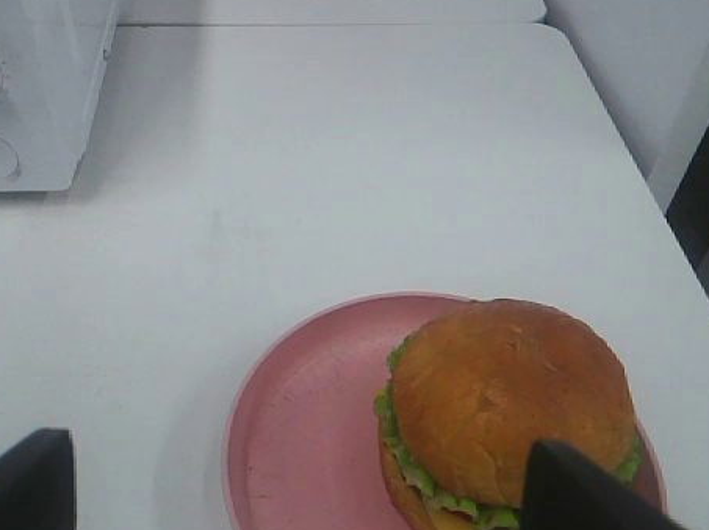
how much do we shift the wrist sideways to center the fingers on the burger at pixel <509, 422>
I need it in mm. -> 83 millimeters to the right
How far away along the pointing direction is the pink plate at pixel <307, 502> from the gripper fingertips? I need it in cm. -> 21.6 centimeters
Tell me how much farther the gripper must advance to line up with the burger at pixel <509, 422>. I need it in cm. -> 16.7 centimeters
